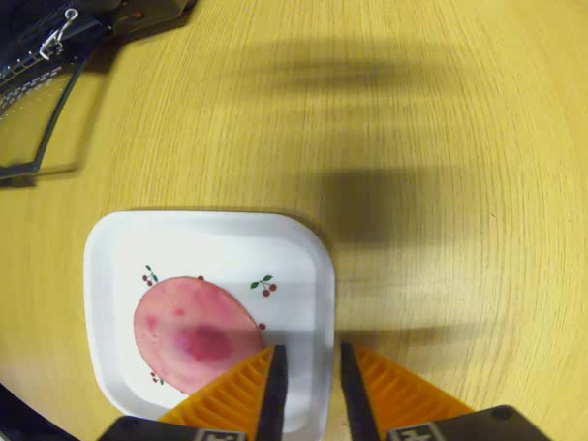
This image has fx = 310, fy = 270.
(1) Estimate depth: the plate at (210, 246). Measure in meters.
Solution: 0.171
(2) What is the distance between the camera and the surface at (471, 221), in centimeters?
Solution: 14.8
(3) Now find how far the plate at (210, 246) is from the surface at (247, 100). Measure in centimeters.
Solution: 10.6
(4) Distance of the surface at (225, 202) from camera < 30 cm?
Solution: Yes.
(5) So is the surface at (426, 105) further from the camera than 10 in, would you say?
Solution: No.
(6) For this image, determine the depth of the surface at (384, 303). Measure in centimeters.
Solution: 15.1
